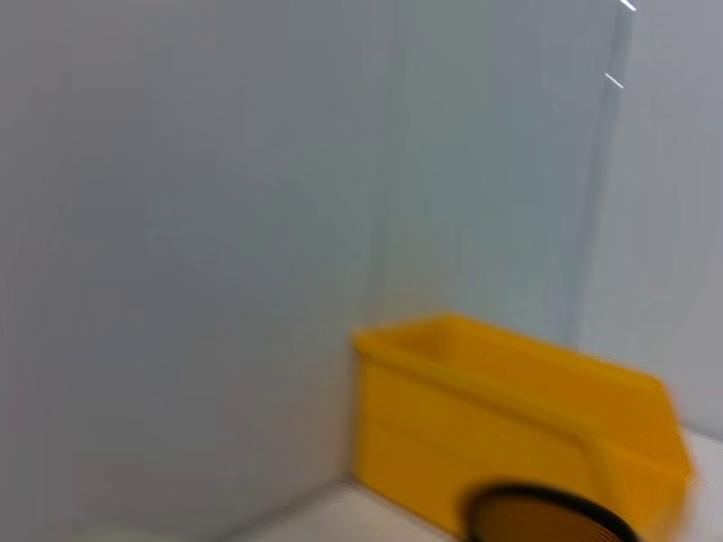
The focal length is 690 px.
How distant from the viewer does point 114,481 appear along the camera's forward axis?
1.225 feet

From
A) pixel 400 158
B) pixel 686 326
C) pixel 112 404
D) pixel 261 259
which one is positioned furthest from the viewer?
pixel 686 326

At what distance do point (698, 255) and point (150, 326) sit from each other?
625 mm

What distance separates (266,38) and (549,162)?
39.7 centimetres

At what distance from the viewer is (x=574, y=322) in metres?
0.839

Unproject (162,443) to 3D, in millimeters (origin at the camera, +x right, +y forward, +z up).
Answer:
(-109, 392, -96)

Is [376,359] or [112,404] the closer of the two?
[112,404]

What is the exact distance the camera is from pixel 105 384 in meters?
0.357

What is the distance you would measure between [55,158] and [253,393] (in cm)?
19.4

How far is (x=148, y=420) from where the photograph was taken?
1.254 ft

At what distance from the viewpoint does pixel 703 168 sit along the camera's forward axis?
2.462ft

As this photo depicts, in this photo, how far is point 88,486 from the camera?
0.362m

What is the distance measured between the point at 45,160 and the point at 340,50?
0.667 ft

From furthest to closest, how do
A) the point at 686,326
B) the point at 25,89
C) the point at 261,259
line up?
the point at 686,326 > the point at 261,259 > the point at 25,89

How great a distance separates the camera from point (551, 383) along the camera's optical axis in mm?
554

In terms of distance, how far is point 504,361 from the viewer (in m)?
0.578

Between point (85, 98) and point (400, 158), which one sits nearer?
point (85, 98)

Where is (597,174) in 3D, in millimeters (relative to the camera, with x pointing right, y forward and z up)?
(281, 801, 116)

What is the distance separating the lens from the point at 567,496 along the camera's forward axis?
352 mm

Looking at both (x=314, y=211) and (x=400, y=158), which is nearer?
(x=314, y=211)

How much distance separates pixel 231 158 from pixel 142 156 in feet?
0.184

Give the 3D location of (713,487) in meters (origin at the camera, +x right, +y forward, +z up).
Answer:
(0.328, 0.635, -0.195)

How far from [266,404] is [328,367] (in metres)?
0.060
